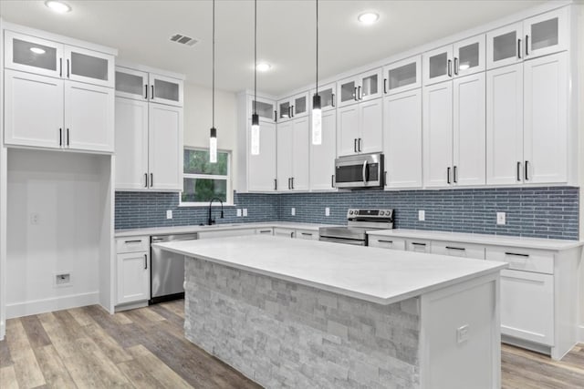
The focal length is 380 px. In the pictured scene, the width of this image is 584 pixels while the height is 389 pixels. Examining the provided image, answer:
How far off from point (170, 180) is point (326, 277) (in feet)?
11.3

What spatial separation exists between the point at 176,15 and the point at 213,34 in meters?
0.45

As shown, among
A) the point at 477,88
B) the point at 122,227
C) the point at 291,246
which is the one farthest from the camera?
the point at 122,227

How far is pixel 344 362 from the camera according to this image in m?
2.02

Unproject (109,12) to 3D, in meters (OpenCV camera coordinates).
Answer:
(-1.58, -1.58, 3.28)

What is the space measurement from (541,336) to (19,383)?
3828mm

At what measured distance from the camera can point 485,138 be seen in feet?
11.7

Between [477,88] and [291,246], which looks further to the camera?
[477,88]

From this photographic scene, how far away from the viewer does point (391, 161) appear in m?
4.38

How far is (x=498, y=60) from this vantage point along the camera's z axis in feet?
11.5

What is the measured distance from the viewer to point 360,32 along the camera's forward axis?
372 cm

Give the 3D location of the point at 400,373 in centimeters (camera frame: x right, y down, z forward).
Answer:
(50, 83, 177)

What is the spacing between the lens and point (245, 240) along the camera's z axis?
3.32 meters

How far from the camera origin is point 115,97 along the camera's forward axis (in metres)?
4.32

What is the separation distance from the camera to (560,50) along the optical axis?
3113 mm

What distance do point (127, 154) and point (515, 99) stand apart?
4.05 metres

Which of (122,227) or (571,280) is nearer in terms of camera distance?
(571,280)

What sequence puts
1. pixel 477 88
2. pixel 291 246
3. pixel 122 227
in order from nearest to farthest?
pixel 291 246, pixel 477 88, pixel 122 227

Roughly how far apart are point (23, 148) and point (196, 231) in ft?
6.54

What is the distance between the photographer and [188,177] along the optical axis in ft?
17.8

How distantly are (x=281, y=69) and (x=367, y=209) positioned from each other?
212 cm

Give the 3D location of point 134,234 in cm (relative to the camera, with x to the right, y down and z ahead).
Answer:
(-176, 45, 424)

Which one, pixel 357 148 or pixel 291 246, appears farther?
pixel 357 148
